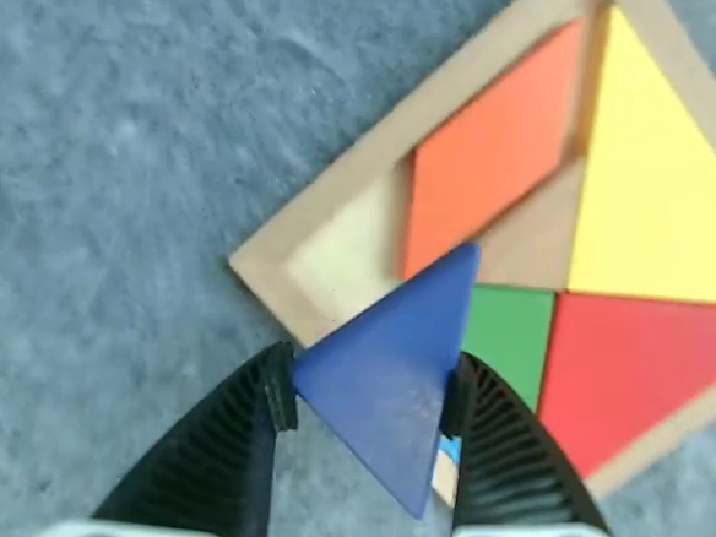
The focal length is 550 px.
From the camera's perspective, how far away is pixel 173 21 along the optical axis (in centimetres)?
13.6

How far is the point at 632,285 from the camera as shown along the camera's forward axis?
143 mm

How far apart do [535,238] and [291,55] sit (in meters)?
0.077

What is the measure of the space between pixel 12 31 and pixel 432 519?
0.175 m

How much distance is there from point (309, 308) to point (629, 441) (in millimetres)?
97

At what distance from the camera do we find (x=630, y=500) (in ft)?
0.555

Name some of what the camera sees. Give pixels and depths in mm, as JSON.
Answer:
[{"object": "tray", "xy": [342, 251], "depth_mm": 142}]

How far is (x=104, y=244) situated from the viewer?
148mm

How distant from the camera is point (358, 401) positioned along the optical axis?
4.52 inches

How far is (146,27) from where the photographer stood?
0.446ft

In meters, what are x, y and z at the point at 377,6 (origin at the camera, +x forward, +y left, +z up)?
(0.136, -0.005, 0.064)

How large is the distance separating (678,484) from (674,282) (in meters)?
0.069

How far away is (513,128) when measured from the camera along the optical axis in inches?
5.30

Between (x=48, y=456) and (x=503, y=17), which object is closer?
(x=503, y=17)

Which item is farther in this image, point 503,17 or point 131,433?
point 131,433

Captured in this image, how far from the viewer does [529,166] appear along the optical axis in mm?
137

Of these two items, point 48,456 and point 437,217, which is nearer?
point 437,217

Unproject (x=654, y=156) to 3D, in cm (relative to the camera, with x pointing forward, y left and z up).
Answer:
(13.6, -7.3, 2.8)
